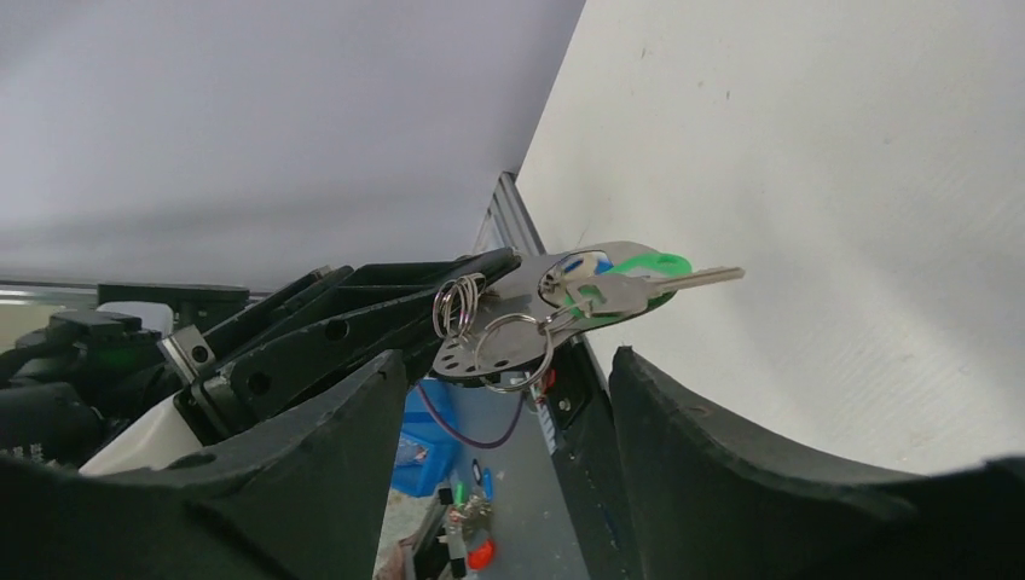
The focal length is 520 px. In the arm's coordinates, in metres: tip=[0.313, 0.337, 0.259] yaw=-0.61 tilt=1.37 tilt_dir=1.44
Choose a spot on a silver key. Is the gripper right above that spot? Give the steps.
Silver key: at (609, 295)
Going straight down, the gripper lands at: (984, 366)
Offset right in the image ≈ -0.013 m
Offset up in the image ≈ 0.022 m
Image right, in the arm's axes = (cos(yaw), sin(yaw)) = (cos(-0.61), sin(-0.61)) = (0.820, -0.573)
Image up, in the arm's axes = (-sin(yaw), cos(yaw)) = (0.573, 0.820)
Move = offset right × image right + offset up × image up = -0.013 × (0.820, -0.573) + 0.022 × (0.573, 0.820) = (0.002, 0.025) m
Target = tip + move = (0.313, 0.337) + (0.002, 0.025) = (0.315, 0.362) m
Length of the move = √(0.002² + 0.025²) = 0.025 m
Lined up (within 0.02 m)? 0.025 ≥ 0.02, so no
